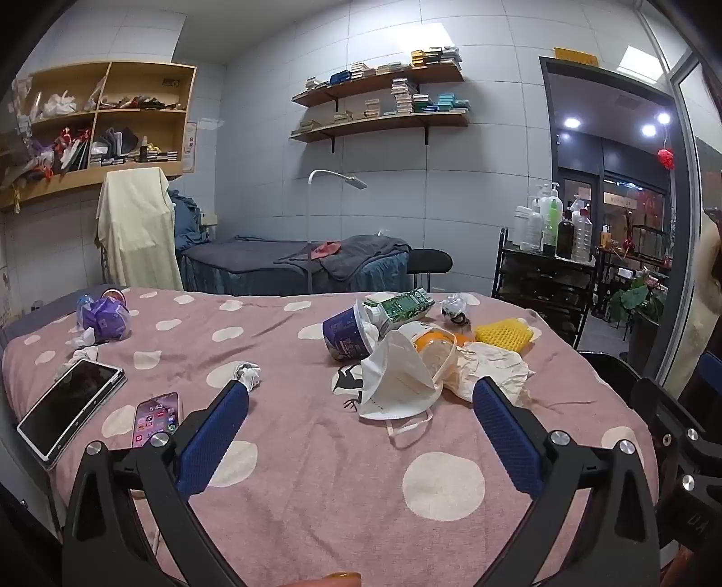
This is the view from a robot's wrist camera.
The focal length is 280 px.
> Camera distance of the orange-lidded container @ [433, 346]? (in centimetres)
30.5
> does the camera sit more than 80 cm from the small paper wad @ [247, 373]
no
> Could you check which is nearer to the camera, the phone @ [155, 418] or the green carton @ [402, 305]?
phone
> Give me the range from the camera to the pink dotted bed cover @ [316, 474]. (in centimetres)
20.1
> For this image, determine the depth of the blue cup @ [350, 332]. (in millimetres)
374
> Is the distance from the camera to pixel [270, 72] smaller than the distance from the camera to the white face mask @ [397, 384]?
no
